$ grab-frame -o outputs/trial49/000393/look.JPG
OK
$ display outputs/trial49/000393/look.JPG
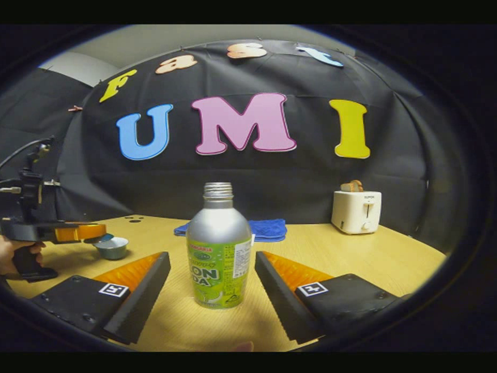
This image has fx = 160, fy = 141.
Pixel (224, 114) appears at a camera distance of 558 millimeters.
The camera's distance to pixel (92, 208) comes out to 494 millimeters.
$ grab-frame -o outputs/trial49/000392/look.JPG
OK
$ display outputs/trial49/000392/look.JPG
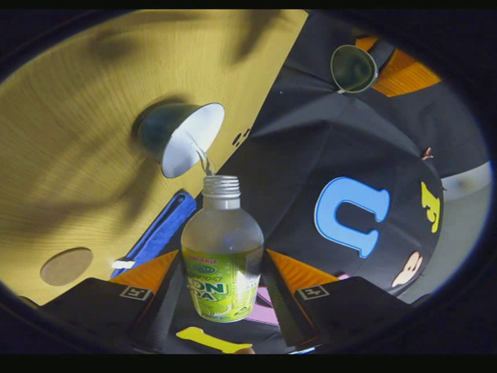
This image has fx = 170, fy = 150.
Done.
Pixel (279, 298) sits 79 millimeters from the camera.
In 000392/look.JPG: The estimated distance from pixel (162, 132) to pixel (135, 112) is 41 millimeters.
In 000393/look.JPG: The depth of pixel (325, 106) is 544 millimeters.
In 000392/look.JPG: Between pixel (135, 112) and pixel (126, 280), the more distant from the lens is pixel (135, 112).
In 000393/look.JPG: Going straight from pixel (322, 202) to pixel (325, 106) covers 474 millimeters.
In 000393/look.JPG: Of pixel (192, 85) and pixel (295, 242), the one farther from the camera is pixel (192, 85).
